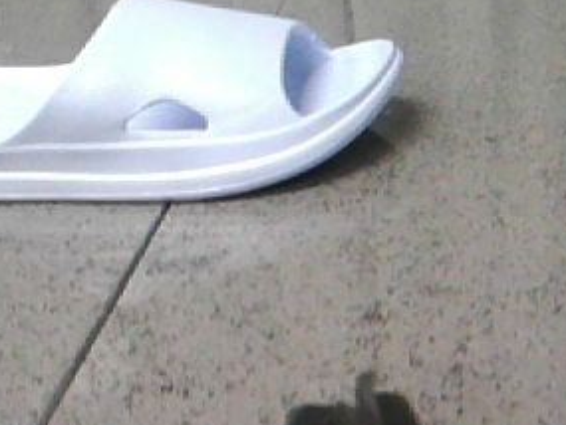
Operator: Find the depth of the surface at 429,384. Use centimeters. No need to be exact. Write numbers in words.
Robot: twenty-six centimetres
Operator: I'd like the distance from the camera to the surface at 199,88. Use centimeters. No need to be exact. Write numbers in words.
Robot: thirty-seven centimetres
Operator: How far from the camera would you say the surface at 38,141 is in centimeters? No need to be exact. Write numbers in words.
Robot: thirty-eight centimetres
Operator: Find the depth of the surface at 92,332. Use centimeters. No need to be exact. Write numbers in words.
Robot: thirty centimetres
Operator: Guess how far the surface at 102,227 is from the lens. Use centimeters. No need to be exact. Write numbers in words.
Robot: thirty-seven centimetres
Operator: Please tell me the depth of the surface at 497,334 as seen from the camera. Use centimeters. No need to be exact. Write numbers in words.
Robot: twenty-seven centimetres
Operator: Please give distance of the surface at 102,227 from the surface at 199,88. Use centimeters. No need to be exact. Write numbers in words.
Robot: six centimetres
